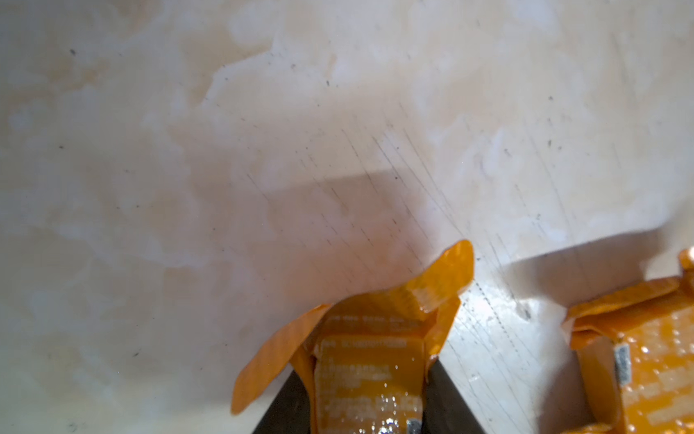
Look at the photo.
I want to know how far point (57, 371) is from the camera. (Unit: centimeters) Leave out the unit.
=> 9.9
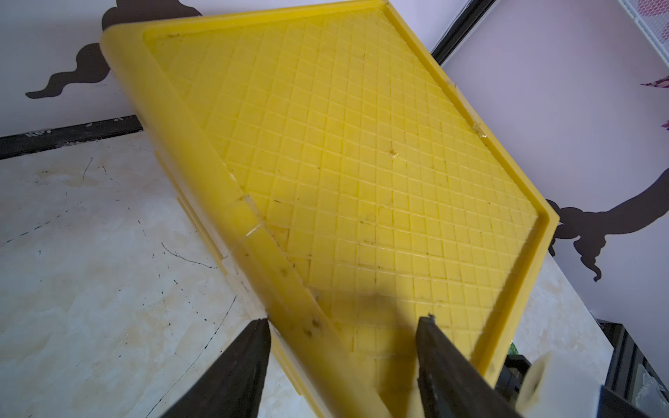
I want to know how far point (237, 84) is from the camera. (Unit: centimeters) Leave out the unit.
=> 10.4
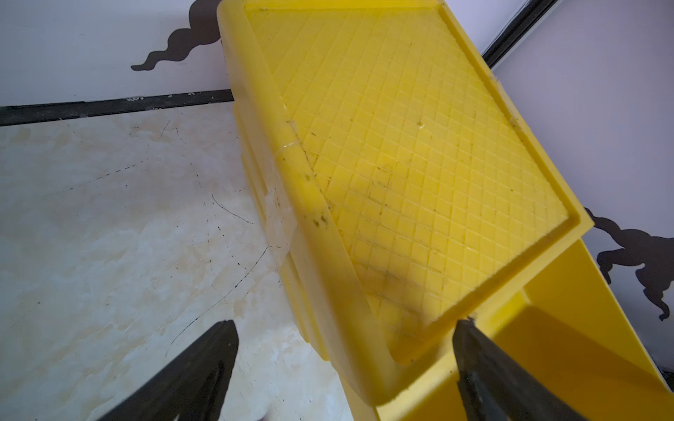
I want to know how far point (201, 400) is from the camera. (Unit: centimeters) Leave out the unit.
=> 7.9
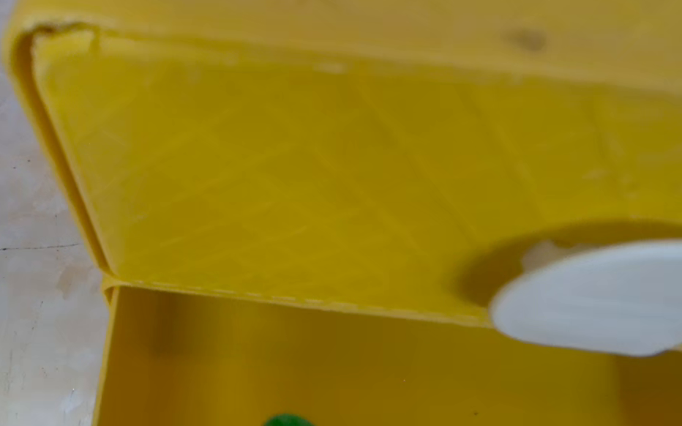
I want to know how far point (76, 157) is from the camera. (Unit: centimeters) Leave out the unit.
=> 7.0
